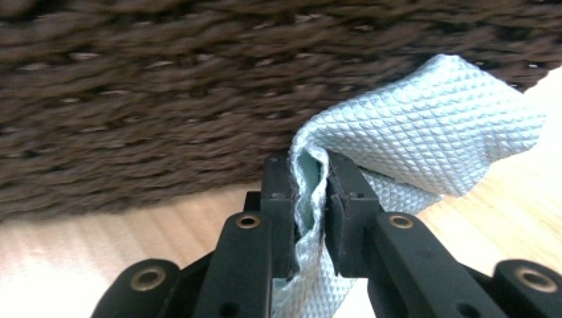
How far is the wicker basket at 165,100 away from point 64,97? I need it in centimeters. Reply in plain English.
Around 2.4 cm, point to point.

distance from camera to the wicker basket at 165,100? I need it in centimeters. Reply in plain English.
The depth is 8.0 cm.

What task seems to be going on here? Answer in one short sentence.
The gripper is holding a pale blue cloth next to a brown woven object, perhaps to put it in or take it out.

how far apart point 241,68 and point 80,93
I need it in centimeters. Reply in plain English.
~4.1 cm

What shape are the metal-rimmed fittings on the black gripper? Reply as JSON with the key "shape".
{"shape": "round"}

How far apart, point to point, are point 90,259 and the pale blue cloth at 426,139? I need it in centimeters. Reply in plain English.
Estimated: 14.3 cm.

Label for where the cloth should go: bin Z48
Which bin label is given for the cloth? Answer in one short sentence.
The cloth should go in bin Z48.

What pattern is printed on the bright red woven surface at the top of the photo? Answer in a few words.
It's dark brown, not red.

